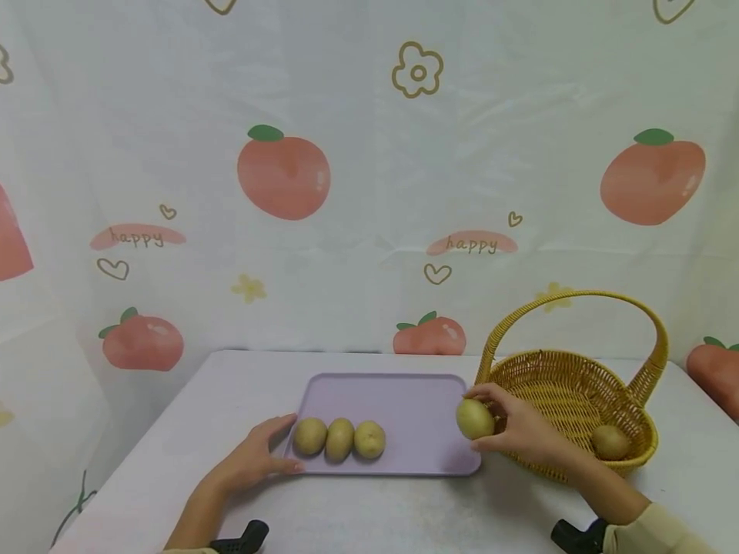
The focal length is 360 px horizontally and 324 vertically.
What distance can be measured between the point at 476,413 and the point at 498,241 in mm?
333

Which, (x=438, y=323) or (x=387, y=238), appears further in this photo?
(x=438, y=323)

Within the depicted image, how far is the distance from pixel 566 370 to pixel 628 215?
1.075 feet

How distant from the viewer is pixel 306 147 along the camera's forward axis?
0.59 meters

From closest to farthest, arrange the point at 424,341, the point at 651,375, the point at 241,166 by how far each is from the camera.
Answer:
the point at 651,375, the point at 241,166, the point at 424,341

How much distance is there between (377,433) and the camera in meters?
0.55

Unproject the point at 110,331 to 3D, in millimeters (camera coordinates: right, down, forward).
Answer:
(-523, 124, 780)

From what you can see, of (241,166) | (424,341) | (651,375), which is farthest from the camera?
(424,341)

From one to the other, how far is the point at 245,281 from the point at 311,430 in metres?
0.34

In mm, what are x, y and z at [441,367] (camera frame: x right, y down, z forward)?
(151, 208, 736)

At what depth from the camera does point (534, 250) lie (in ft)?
2.09

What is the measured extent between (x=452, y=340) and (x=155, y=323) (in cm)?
61.9

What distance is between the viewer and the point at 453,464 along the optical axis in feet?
1.72

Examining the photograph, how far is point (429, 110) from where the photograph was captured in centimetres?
54.3

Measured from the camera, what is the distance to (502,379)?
0.64 m

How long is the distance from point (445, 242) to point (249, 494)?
52.0cm

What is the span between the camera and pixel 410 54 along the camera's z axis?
1.680 ft

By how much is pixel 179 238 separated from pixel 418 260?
442 millimetres

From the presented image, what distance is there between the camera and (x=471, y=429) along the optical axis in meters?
0.45

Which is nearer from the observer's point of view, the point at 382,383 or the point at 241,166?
the point at 241,166

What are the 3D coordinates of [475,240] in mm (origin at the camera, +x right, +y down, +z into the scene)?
(192, -74, 635)

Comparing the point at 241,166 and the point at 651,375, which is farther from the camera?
the point at 241,166

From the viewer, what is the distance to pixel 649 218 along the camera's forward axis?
22.34 inches
